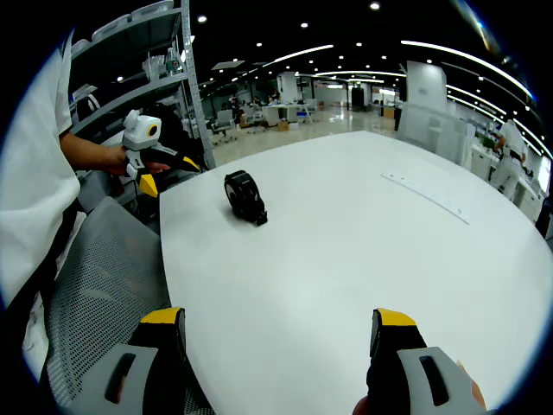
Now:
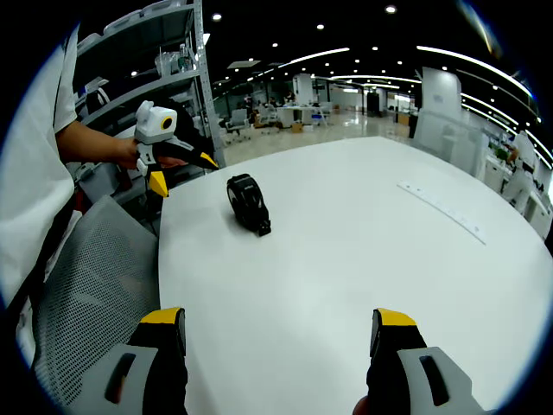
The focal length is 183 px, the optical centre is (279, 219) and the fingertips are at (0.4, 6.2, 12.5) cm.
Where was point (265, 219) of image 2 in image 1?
[262, 210]
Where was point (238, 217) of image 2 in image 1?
[236, 210]
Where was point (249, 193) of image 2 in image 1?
[246, 187]
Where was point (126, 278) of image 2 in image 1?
[133, 274]
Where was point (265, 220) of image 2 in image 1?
[262, 212]
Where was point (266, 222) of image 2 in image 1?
[263, 213]
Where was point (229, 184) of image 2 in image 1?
[227, 180]
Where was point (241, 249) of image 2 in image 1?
[238, 241]
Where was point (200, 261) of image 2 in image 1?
[199, 255]
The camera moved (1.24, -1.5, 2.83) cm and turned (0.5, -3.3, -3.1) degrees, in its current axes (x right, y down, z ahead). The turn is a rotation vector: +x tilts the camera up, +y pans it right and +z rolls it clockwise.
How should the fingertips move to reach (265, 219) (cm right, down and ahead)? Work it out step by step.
Match in image 1: (262, 210)
Lens distortion: small
Corrected for the turn = (262, 210) rotated by (-0.5, 3.3, 3.1) degrees = (273, 211)
Parallax in x = 273 − 265 = 8 px, too small to triangulate
Depth ≈ 31.0 cm
Right of the camera = (x − centre x) × depth / focal length = (265 − 279) × 31.0 / 183 = -2.4 cm
Down from the camera = (y − centre y) × depth / focal length = (219 − 219) × 31.0 / 183 = 0.0 cm
Offset = (right, down, depth) − fingertips = (-2.4, 0.0, 31.0) − (0.4, 6.2, 12.5) = (-2.8, -6.2, 18.5) cm
Is that point where the fingertips would close? no
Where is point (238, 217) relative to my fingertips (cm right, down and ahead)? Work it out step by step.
Match in image 1: (236, 210)
Lens distortion: small
Corrected for the turn = (236, 210) rotated by (-0.5, 3.3, 3.1) degrees = (247, 210)
Parallax in x = 247 − 238 = 9 px, too small to triangulate
Depth ≈ 33.5 cm
Right of the camera = (x − centre x) × depth / focal length = (238 − 279) × 33.5 / 183 = -7.5 cm
Down from the camera = (y − centre y) × depth / focal length = (217 − 219) × 33.5 / 183 = -0.4 cm
Offset = (right, down, depth) − fingertips = (-7.5, -0.4, 33.5) − (0.4, 6.2, 12.5) = (-7.9, -6.6, 21.0) cm
Is that point where the fingertips would close? no
